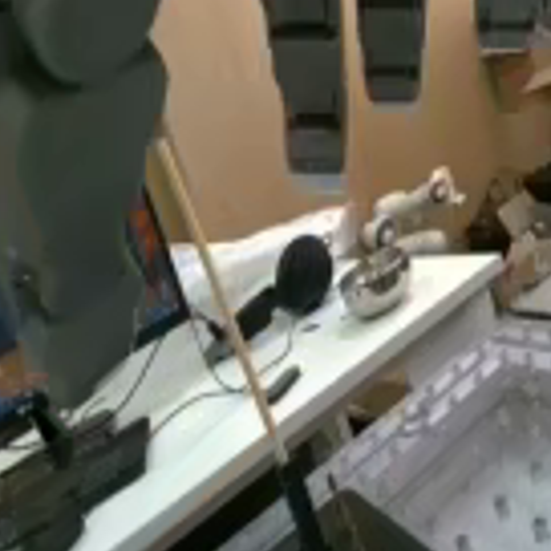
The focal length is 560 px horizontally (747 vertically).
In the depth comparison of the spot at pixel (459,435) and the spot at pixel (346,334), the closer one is the spot at pixel (459,435).
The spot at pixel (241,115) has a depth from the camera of 2.59 metres.
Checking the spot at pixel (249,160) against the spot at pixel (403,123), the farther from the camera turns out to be the spot at pixel (403,123).
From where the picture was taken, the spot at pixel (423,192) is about 2.79 metres away.
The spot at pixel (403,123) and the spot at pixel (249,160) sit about 1.01 metres from each other.
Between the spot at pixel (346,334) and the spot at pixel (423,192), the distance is 2.12 metres.
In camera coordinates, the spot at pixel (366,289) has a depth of 0.80 metres.
